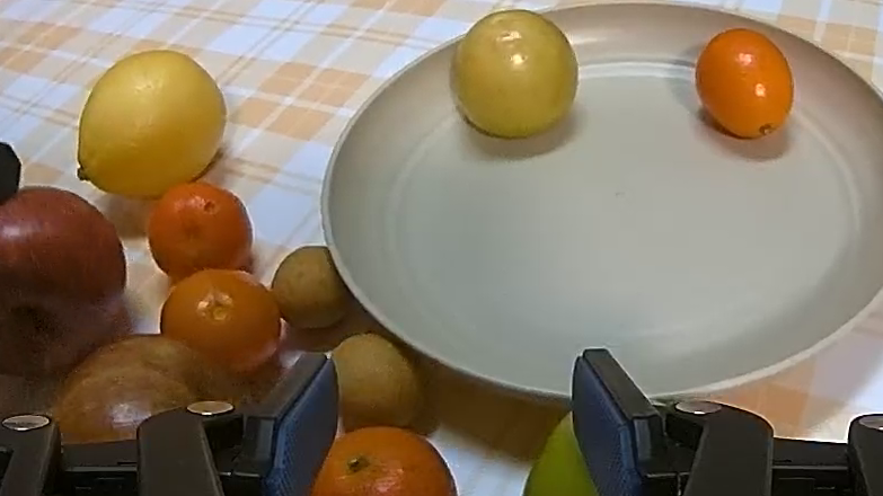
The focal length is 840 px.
For moving the red apple to the yellow-green fruit seen at (514, 73), state the direction in the image: up or down.
Answer:
up
Look at the yellow-green fruit seen at (514, 73): is the small orange fruit seen at (743, 81) to its left or its right in the photo?
Answer:
right
To land on the lemon, should the red apple move up or down on screen?
Answer:
up
Versus the small orange fruit seen at (743, 81), is the lemon further right or further left in the image?
Answer:
left
If the beige plate seen at (721, 288) marks the destination, how far should the lemon seen at (151, 121) travel left/right, up/down and forward/back as the camera sees it? Measure in millimeters. Count right and down and forward as positive.
Answer:
[195, 55, -53]
Hey, quick question: would the yellow-green fruit seen at (514, 73) be too wide for the gripper if the fingers open to 29 millimetres? Yes or no?
Answer:
yes
Given that the yellow-green fruit seen at (514, 73) won't move, must the red apple go left or right to reach it?
Answer:
right
